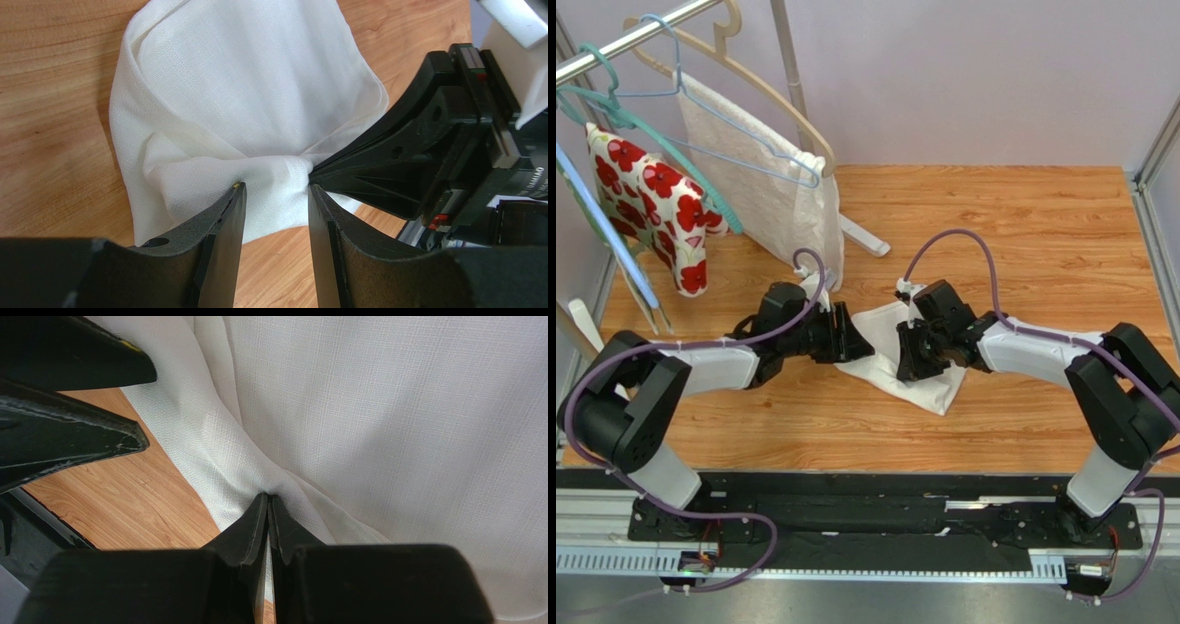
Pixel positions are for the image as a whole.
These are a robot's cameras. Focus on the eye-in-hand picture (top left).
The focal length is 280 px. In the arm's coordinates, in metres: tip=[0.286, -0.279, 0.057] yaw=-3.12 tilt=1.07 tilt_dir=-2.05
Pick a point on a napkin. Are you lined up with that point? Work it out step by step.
Napkin: at (257, 84)
Spot straight below the gripper: (255, 188)
Offset right in the image ≈ 0.019 m
Offset up in the image ≈ 0.070 m
Image right, in the arm's axes = (cos(yaw), sin(yaw)) = (cos(-3.12), sin(-3.12)) = (-1.000, -0.022)
Image up, in the arm's axes = (-sin(yaw), cos(yaw)) = (0.022, -1.000)
Move = offset right × image right + offset up × image up = 0.019 × (-1.000, -0.022) + 0.070 × (0.022, -1.000) = (-0.017, -0.070) m
New position = tip + move = (0.286, -0.279) + (-0.017, -0.070) = (0.269, -0.349) m
Distance to move = √((-0.017)² + (-0.070)²) = 0.072 m
Lined up (within 0.02 m)? 0.072 ≥ 0.02, so no
